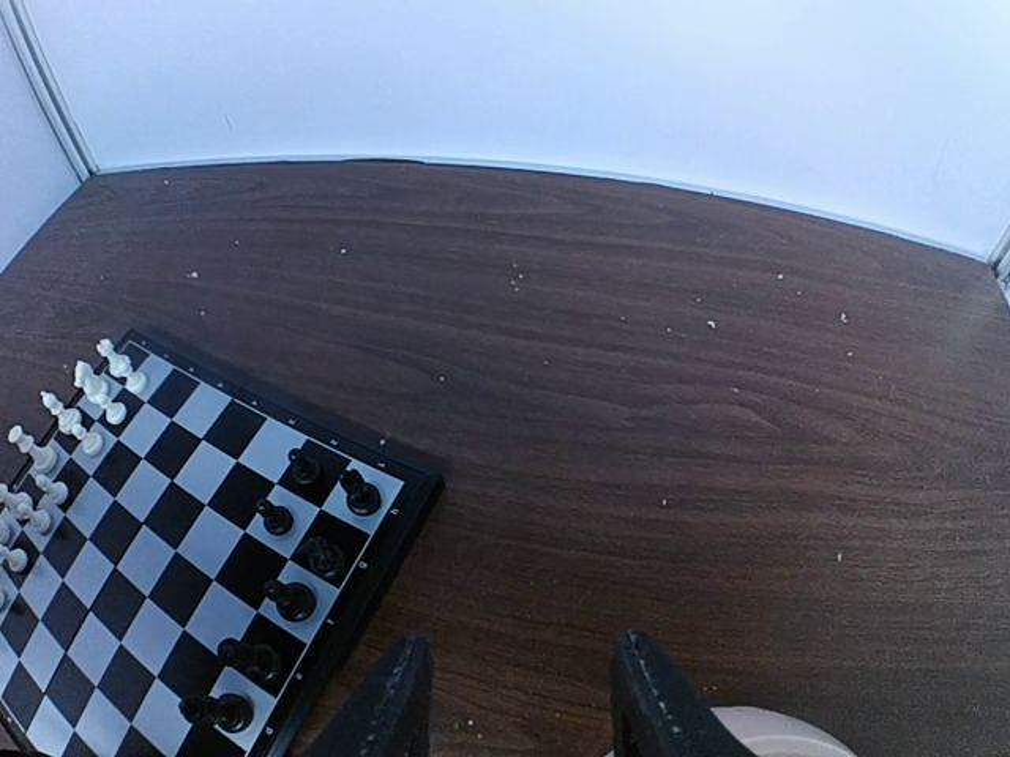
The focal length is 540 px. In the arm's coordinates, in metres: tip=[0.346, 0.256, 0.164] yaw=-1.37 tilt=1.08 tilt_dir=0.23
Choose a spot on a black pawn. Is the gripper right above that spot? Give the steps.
Black pawn: at (229, 710)
Spot straight below the gripper: (537, 702)
Error right in the image ≈ -0.137 m
Error up in the image ≈ -0.019 m
Image right, in the arm's axes = (cos(yaw), sin(yaw)) = (cos(-1.37), sin(-1.37)) = (0.199, -0.980)
Image up, in the arm's axes = (-sin(yaw), cos(yaw)) = (0.980, 0.199)
Move = error right * image right + error up * image up = -0.137 * (0.199, -0.980) + (-0.019) * (0.980, 0.199) = (-0.046, 0.130) m
Target = tip + move = (0.346, 0.256) + (-0.046, 0.130) = (0.300, 0.386) m
Length of the move = sqrt((-0.046)^2 + 0.130^2) = 0.138 m
Lined up (within 0.02 m)? 0.138 >= 0.02, so no
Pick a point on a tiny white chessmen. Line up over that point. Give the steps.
Tiny white chessmen: at (48, 456)
Spot straight below the gripper: (537, 702)
Error right in the image ≈ -0.323 m
Error up in the image ≈ 0.107 m
Image right, in the arm's axes = (cos(yaw), sin(yaw)) = (cos(-1.37), sin(-1.37)) = (0.199, -0.980)
Image up, in the arm's axes = (-sin(yaw), cos(yaw)) = (0.980, 0.199)
Move = error right * image right + error up * image up = -0.323 * (0.199, -0.980) + 0.107 * (0.980, 0.199) = (0.041, 0.338) m
Target = tip + move = (0.346, 0.256) + (0.041, 0.338) = (0.387, 0.594) m
Length of the move = sqrt(0.041^2 + 0.338^2) = 0.340 m
Lined up before the move (within 0.02 m)? 0.340 >= 0.02, so no
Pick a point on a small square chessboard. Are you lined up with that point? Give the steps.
Small square chessboard: at (152, 566)
Spot straight below the gripper: (537, 702)
Error right in the image ≈ -0.207 m
Error up in the image ≈ 0.048 m
Image right, in the arm's axes = (cos(yaw), sin(yaw)) = (cos(-1.37), sin(-1.37)) = (0.199, -0.980)
Image up, in the arm's axes = (-sin(yaw), cos(yaw)) = (0.980, 0.199)
Move = error right * image right + error up * image up = -0.207 * (0.199, -0.980) + 0.048 * (0.980, 0.199) = (0.006, 0.212) m
Target = tip + move = (0.346, 0.256) + (0.006, 0.212) = (0.352, 0.468) m
Length of the move = sqrt(0.006^2 + 0.212^2) = 0.212 m
Lined up (within 0.02 m)? 0.212 >= 0.02, so no
